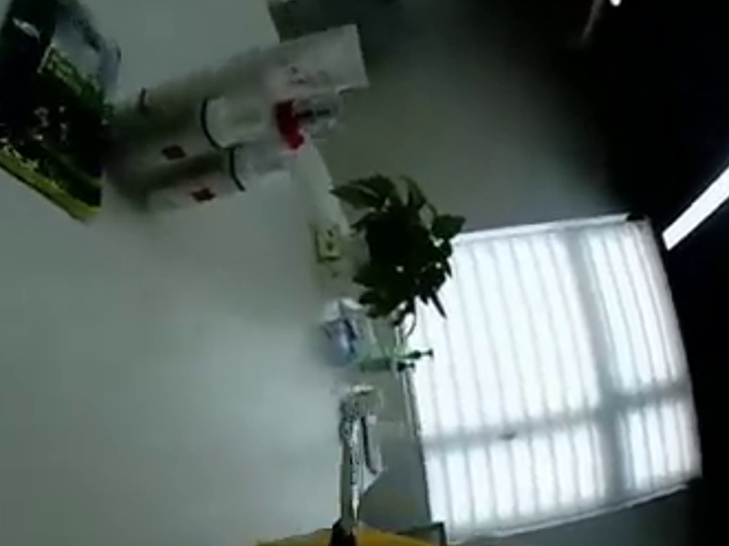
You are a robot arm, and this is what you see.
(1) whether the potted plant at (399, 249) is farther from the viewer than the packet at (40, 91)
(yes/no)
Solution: yes
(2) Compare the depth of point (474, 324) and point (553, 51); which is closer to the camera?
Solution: point (474, 324)
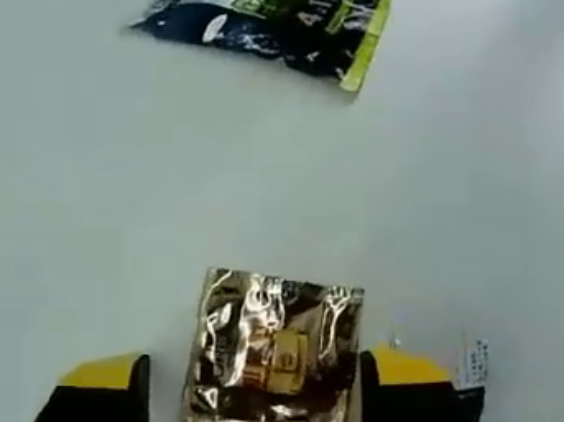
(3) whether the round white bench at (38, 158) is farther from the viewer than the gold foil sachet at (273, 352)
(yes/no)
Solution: yes
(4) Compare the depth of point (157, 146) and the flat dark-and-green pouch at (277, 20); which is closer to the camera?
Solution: point (157, 146)
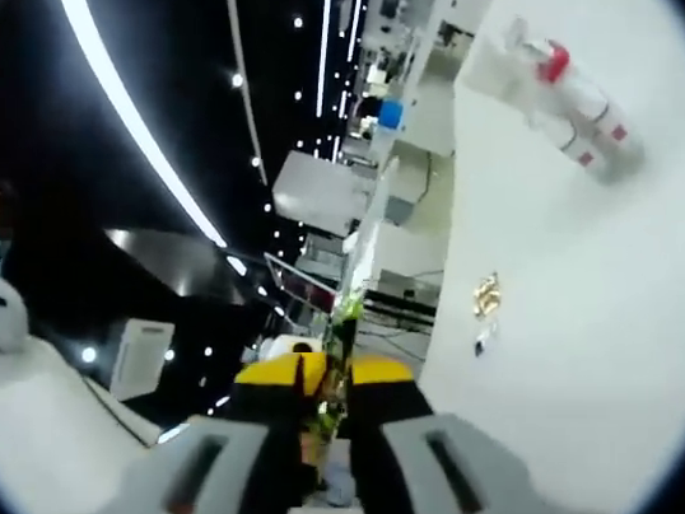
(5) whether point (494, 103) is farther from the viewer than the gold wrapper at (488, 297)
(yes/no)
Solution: yes
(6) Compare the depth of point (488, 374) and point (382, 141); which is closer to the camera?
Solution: point (488, 374)
